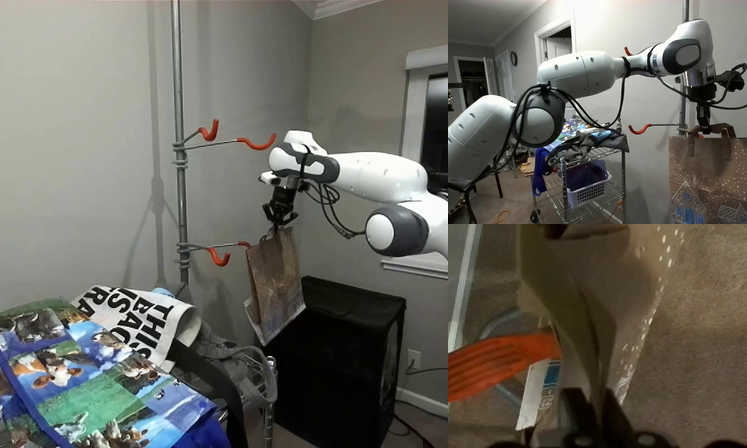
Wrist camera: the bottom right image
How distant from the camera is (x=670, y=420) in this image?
4.455 feet

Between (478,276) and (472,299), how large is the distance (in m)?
0.067

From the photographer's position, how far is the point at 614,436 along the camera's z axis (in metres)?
0.145

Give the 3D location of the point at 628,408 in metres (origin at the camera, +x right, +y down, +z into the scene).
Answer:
(0.084, 0.201, 1.361)

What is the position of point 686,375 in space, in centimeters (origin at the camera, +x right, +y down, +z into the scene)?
(23.0, 10.7, 134.1)

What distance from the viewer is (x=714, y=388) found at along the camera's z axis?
1340 mm

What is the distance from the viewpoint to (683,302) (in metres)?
1.317

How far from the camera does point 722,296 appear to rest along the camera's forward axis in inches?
51.64

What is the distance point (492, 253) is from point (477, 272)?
6.6 cm

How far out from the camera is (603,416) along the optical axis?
0.528 feet

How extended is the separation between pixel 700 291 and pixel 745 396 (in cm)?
29.5

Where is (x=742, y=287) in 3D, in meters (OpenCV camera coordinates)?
(0.349, -0.115, 1.307)

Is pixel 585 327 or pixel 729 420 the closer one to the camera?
pixel 585 327

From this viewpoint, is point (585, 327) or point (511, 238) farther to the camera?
point (511, 238)

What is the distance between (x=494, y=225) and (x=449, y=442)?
0.647 m

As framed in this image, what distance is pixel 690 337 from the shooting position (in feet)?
4.356

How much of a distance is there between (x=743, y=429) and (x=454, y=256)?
870 millimetres

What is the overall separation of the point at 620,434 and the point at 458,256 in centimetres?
115.9

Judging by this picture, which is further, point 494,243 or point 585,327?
point 494,243

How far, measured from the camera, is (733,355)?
1.328 metres

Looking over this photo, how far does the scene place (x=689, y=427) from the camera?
4.454 feet
